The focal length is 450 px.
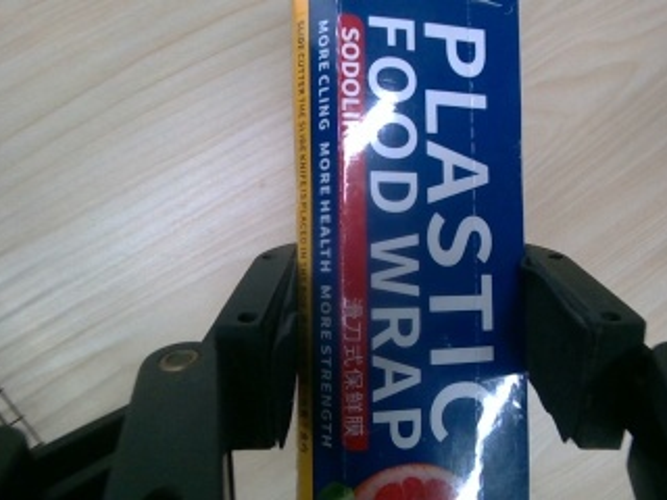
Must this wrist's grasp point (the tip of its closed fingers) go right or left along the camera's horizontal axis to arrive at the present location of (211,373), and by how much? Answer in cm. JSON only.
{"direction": "left", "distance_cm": 3.4}

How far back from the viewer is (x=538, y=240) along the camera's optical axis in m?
0.25

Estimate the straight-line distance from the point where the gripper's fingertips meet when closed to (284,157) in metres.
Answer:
0.14

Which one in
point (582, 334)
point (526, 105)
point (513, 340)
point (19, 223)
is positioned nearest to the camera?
point (582, 334)

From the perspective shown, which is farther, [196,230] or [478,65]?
[196,230]

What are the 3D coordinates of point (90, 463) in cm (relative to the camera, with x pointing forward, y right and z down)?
(6.5, -3.4, 3.0)

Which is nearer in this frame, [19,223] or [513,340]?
[513,340]

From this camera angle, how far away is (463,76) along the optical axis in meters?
0.09

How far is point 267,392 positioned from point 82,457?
27 millimetres

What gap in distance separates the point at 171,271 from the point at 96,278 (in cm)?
3.5

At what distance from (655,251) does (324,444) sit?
10.38 inches

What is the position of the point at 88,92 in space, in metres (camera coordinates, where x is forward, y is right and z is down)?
(0.224, -0.117, -0.076)

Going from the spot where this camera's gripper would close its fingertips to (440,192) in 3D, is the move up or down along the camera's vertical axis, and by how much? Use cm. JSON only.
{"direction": "up", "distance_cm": 1.9}

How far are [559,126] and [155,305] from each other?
23.9cm

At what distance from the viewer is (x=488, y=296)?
0.297ft

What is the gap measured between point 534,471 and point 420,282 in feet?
0.74

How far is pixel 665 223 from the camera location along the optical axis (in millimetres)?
259

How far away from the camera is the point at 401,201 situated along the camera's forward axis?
8.9 centimetres

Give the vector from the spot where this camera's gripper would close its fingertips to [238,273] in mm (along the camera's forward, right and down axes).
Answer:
(120, -65, 5)

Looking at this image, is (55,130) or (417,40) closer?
(417,40)

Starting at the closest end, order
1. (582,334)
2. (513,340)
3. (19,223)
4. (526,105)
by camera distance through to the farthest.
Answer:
(582,334), (513,340), (19,223), (526,105)

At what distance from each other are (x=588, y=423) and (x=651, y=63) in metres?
0.28

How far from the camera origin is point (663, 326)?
26.0 cm

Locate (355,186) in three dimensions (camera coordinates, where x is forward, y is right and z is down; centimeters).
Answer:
(8.8, 0.4, -1.2)

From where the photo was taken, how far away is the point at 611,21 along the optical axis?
0.25 meters

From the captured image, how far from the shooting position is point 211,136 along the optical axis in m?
0.23

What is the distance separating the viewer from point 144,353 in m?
0.23
